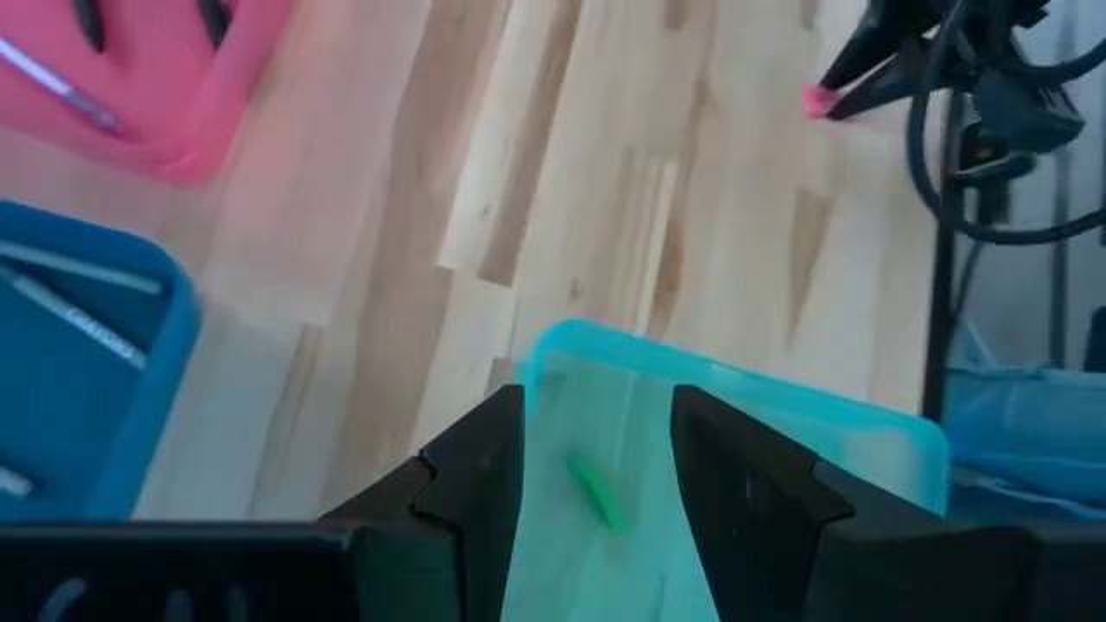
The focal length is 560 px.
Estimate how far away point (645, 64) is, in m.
0.373
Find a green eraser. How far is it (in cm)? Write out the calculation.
Location: (584, 472)
Opposite edges: (572, 453), (624, 531)
Size in the image = sqrt((624 - 572)^2 + (531 - 453)^2) = 94 px
Real size: about 5.5 cm
Distance from the camera = focal length * real size / size in the image = 560 * 5.5 / 94 = 32.8 cm
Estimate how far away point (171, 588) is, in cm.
3.5
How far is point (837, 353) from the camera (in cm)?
39.3
